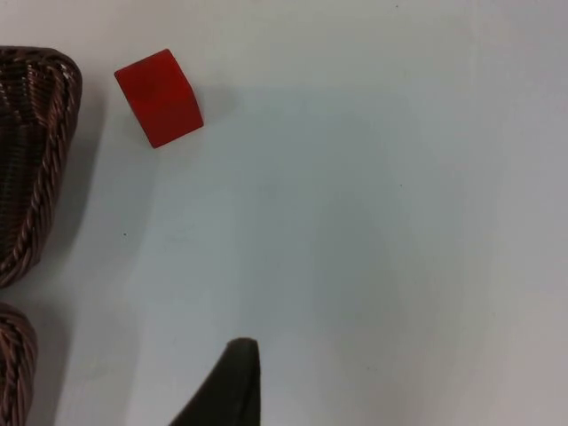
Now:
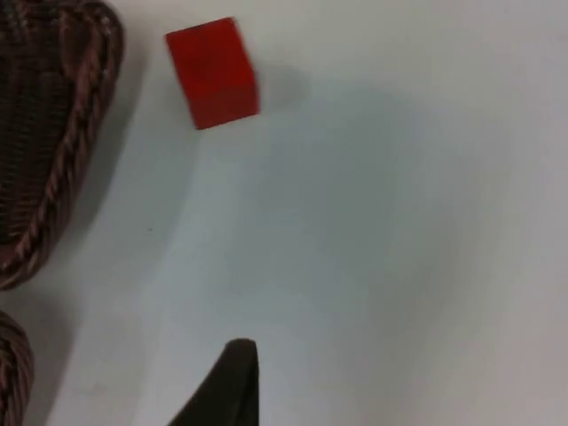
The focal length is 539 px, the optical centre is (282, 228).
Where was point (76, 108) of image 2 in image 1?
[48, 140]
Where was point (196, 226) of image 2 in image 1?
[164, 225]
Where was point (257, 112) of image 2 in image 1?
[202, 125]
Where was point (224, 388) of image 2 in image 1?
on the gripper
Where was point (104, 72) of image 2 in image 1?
[67, 108]
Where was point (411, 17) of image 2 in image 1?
[318, 32]
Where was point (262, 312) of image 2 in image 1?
[230, 284]
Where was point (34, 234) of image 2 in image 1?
[24, 238]
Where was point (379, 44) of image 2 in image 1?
[296, 57]
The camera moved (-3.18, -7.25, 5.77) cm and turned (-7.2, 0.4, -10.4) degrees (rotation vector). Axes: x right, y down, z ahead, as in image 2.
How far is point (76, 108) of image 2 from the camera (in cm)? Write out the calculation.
Match in image 1: (48, 140)
Lens distortion: small
With the camera's turn undone = (48, 140) rotated by (7.2, -0.4, 10.4) degrees = (62, 25)
Shift in y = 25 − 108 = -83 px
Pixels from centre = 25 − 228 = -203 px
Depth = (focal length × move down − pixels from centre × move ahead) ÷ shift = (539 × (-7.25) − (-203) × 5.77) ÷ (-83) = (-3907.75 − (-1171.31)) ÷ (-83) = -2736.44 ÷ (-83) = 33.0 cm
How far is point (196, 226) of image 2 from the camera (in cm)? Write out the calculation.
Match in image 1: (164, 225)
Lens distortion: small
With the camera's turn undone = (164, 225) rotated by (7.2, -0.4, 10.4) degrees = (167, 135)
Shift in y = 135 − 226 = -91 px
Pixels from centre = 135 − 228 = -93 px
Depth = (focal length × move down − pixels from centre × move ahead) ÷ shift = (539 × (-7.25) − (-93) × 5.77) ÷ (-91) = (-3907.75 − (-536.61)) ÷ (-91) = -3371.14 ÷ (-91) = 37.0 cm
